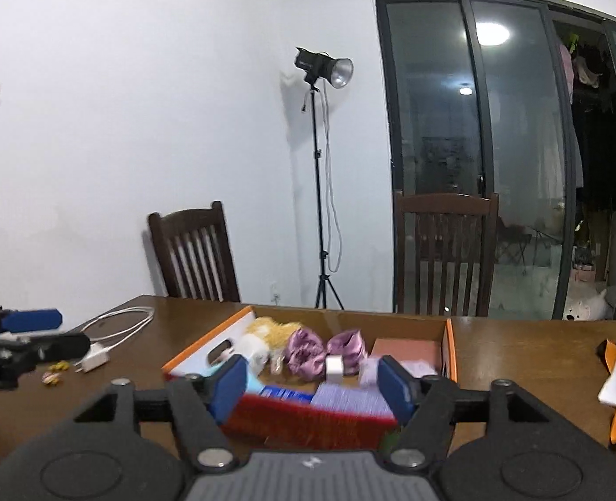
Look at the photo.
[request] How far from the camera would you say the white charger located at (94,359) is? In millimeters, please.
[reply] The depth is 470 millimeters.
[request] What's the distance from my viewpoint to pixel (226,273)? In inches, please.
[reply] About 48.9 inches from the camera.
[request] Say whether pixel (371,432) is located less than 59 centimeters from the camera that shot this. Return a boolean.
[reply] True
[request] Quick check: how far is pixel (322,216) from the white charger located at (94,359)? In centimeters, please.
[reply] 163.9 centimeters or so.
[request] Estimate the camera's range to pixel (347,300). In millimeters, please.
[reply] 2082 millimeters from the camera.
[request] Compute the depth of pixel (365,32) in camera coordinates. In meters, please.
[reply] That's 1.688 meters.
